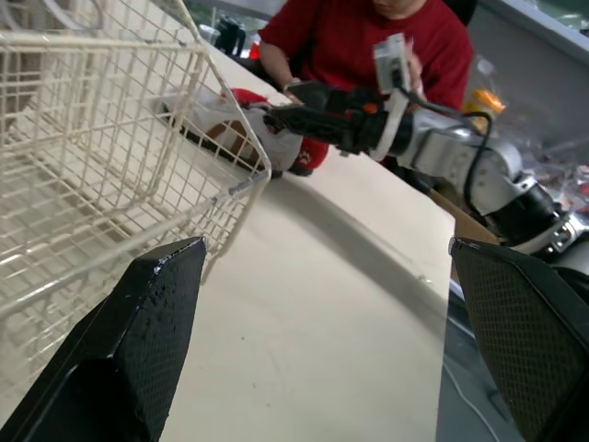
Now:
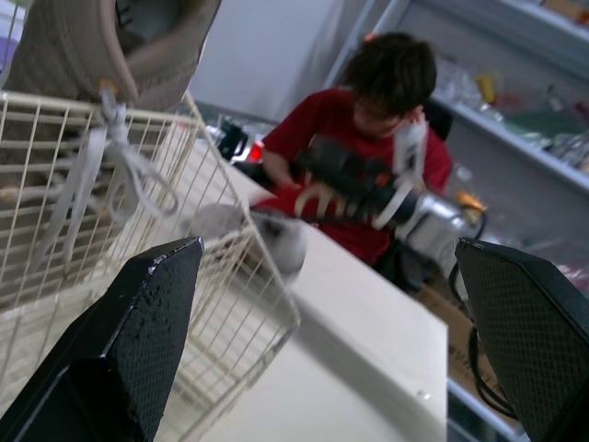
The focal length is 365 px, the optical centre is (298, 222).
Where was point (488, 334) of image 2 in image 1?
on the gripper
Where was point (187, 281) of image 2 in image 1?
on the gripper
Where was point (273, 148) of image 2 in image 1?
[271, 41]
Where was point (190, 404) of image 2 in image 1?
hidden
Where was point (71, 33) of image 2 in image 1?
out of view
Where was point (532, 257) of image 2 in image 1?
on the gripper
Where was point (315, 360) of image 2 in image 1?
[307, 242]
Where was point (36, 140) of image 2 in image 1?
out of view
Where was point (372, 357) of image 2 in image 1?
[371, 243]
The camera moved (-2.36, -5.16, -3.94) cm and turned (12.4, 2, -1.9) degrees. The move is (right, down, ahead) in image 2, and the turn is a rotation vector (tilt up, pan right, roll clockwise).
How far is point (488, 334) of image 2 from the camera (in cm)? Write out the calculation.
In image 1: it moves with the camera, so can't triangulate
Depth ≈ 8.4 cm
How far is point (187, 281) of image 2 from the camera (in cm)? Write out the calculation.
In image 1: it moves with the camera, so can't triangulate
Depth ≈ 9.0 cm
